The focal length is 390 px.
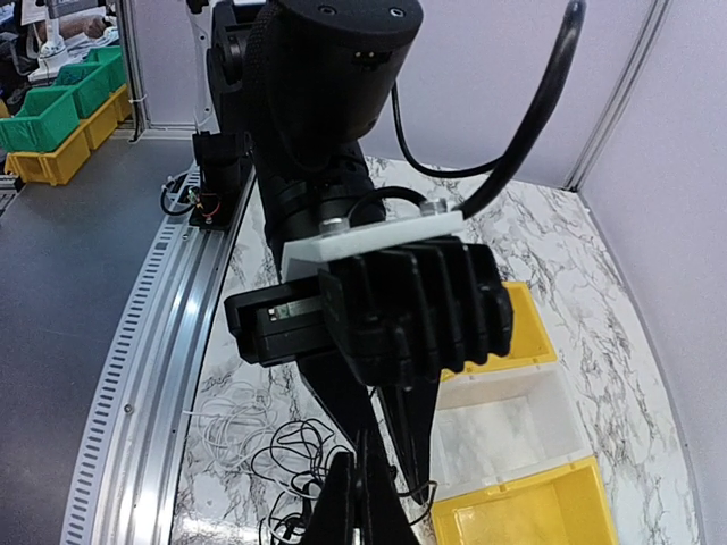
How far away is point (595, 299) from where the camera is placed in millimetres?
595

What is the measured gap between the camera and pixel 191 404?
0.401 metres

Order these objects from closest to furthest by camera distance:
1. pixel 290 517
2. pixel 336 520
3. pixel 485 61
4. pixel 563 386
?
pixel 336 520
pixel 290 517
pixel 563 386
pixel 485 61

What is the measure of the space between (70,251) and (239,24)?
513 mm

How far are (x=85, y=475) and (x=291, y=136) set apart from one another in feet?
1.385

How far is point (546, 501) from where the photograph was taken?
366 mm

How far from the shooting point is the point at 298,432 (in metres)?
0.401

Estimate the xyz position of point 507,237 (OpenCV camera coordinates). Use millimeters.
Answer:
(273, -57, 662)

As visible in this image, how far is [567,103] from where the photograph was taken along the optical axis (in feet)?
2.340

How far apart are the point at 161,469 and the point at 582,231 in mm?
827

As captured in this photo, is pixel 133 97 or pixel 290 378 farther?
pixel 133 97

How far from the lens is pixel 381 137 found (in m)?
0.788

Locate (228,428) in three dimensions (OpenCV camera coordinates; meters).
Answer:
(-0.137, 0.173, 0.390)

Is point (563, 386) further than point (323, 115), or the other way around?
point (563, 386)

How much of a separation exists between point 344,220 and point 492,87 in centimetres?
71.2

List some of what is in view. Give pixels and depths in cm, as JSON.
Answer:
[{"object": "rail", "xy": [138, 376], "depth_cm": 40.9}]

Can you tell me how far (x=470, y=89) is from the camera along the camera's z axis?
2.331 ft

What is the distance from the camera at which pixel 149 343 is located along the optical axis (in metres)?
0.439
